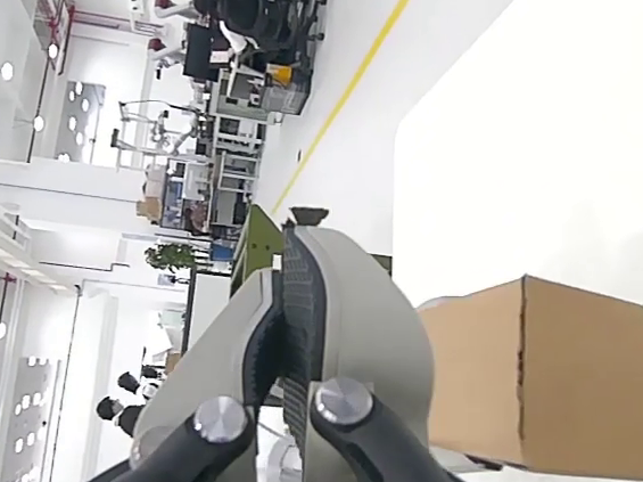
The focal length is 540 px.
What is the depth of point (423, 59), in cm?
206.5
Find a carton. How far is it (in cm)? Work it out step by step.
Position in the image: (559, 383)
Endpoints: (533, 277), (542, 473)
Size in pixels = √((542 - 533)² + (473 - 277)²) = 196 px
Real size ≈ 8.2 cm
Distance from the camera = focal length × real size / size in pixels = 540 × 8.2 / 196 = 22.6 cm
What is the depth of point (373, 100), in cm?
257.0
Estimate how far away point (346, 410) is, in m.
0.086
